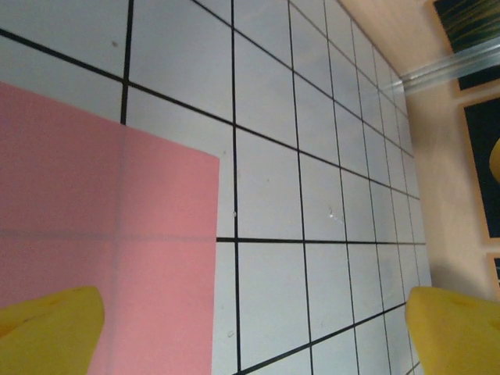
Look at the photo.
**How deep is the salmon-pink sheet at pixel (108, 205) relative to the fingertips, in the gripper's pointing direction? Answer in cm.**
8.7 cm

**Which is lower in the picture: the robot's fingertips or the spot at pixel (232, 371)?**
The spot at pixel (232, 371)

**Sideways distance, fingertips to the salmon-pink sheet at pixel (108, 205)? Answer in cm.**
Left: 8.4 cm

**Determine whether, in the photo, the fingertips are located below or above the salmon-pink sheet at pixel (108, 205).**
Below

